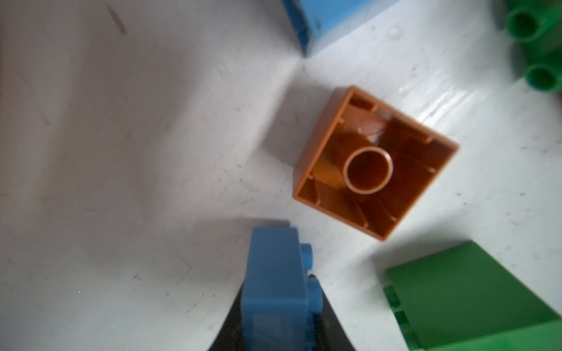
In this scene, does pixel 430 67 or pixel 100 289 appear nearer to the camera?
pixel 430 67

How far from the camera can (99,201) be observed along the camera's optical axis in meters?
0.092

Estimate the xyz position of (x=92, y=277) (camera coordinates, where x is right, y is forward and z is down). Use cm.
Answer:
(-10.4, 11.0, 5.5)

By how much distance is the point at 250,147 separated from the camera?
7.7cm

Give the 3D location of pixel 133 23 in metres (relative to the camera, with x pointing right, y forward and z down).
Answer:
(-0.049, 0.066, -0.046)

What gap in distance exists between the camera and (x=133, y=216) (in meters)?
0.093

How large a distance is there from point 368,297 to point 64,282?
0.552 ft

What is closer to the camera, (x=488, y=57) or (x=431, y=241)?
(x=488, y=57)

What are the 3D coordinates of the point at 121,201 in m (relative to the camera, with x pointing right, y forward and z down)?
(-0.072, 0.091, 0.013)

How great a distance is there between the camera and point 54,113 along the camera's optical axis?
7.8 centimetres

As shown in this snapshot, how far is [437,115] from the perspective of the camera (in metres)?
0.068

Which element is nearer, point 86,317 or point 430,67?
point 430,67

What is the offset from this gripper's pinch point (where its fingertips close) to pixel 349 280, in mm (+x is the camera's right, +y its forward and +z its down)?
(35, 4, 0)

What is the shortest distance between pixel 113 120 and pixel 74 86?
1.6 cm

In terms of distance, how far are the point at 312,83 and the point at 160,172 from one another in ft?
0.230

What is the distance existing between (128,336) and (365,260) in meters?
0.154

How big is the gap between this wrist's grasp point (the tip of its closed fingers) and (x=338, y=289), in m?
0.032

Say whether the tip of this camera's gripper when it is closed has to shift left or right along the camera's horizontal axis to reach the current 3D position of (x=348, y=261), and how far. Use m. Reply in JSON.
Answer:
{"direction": "right", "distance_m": 0.033}

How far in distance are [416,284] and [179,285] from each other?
0.377ft

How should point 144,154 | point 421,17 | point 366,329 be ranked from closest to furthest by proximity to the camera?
point 421,17
point 144,154
point 366,329

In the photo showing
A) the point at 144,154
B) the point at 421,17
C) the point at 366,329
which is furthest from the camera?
the point at 366,329

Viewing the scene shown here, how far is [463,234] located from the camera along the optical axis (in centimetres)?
8.4

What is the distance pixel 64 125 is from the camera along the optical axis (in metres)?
0.080

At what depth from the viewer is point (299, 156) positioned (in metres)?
0.077

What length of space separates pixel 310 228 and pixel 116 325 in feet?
0.453

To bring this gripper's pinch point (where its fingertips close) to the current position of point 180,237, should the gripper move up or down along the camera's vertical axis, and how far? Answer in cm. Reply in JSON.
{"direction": "up", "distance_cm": 2.1}

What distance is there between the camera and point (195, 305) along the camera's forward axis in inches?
4.40
